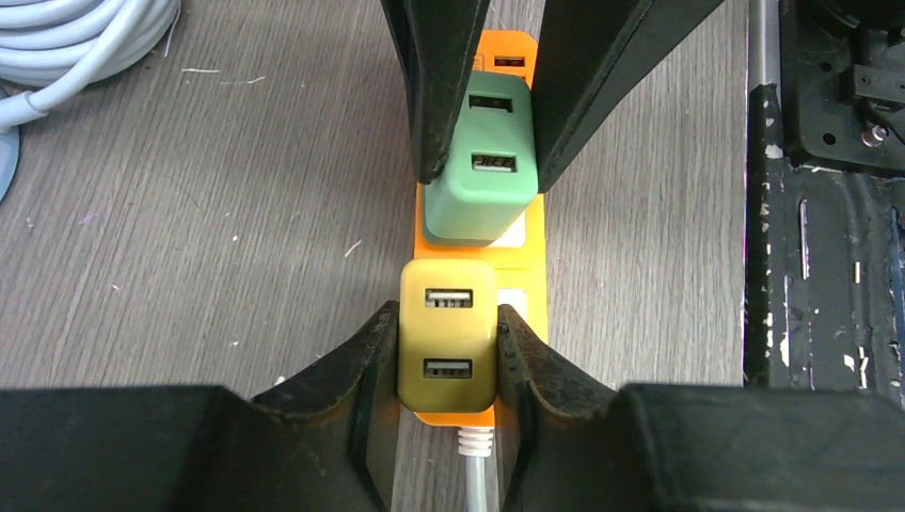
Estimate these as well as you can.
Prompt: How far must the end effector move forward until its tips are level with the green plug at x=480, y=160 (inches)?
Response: 0.7 in

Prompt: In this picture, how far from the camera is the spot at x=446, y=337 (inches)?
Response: 4.6 in

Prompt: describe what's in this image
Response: Black gripper fingers are around a yellow and a green block with USB ports, over an orange-yellow strip on a grey wood-grain surface, with a coiled white cable at the top left and black equipment on the right.

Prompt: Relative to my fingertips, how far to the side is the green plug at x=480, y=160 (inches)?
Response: 0.4 in right

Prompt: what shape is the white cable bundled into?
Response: A round coil

